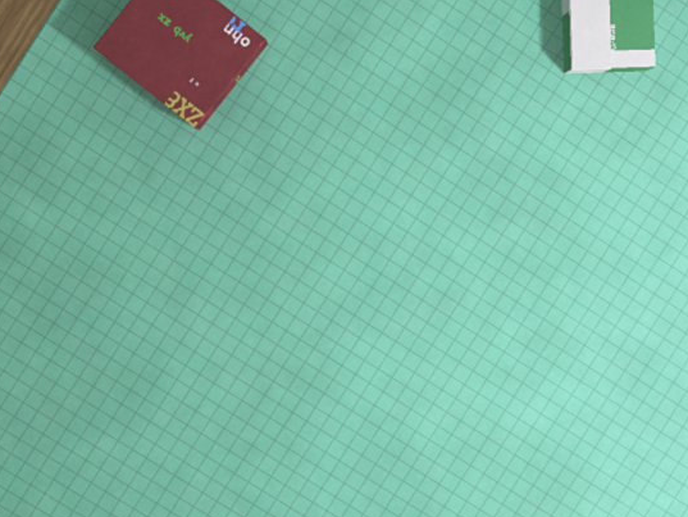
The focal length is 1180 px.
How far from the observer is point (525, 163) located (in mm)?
792

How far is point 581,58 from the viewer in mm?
762

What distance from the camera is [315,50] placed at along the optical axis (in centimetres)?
78.6

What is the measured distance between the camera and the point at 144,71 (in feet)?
2.489

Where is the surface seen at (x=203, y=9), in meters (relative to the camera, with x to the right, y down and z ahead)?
(-0.090, -0.160, 0.756)

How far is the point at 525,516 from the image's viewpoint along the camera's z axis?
80.7 cm

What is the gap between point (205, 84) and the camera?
2.491 ft

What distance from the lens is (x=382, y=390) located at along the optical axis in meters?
0.801

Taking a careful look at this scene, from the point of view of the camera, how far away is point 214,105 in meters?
0.767

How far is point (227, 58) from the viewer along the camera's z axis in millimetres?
758
